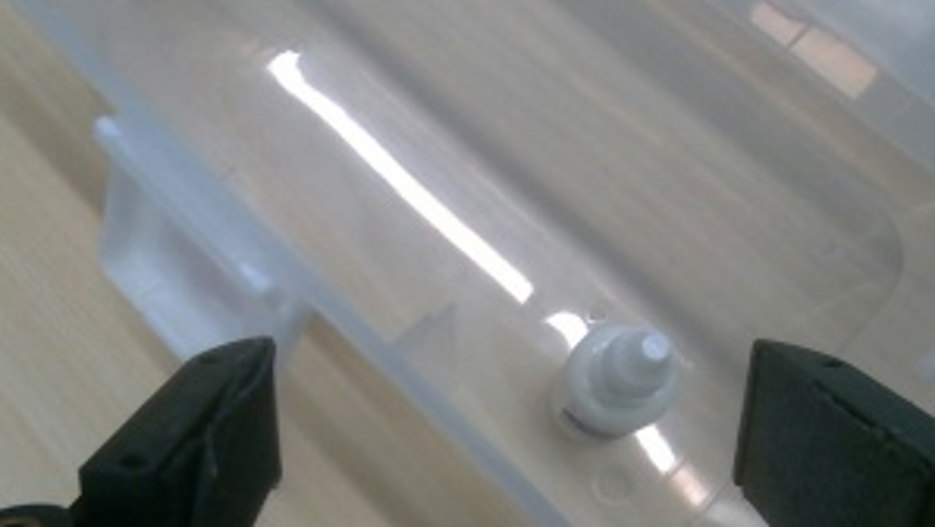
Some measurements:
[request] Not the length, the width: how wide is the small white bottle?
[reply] 3.1 cm
